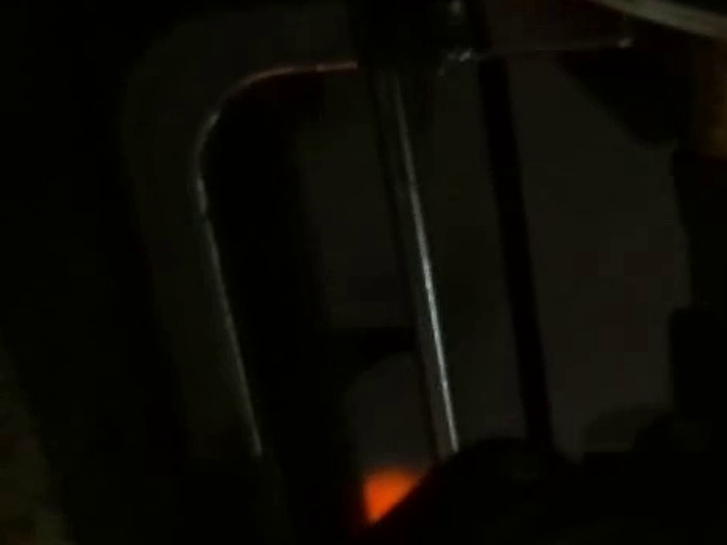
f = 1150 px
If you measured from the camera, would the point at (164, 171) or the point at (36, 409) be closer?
point at (164, 171)
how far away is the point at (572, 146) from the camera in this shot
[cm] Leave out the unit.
22.6
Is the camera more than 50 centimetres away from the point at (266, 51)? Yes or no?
no
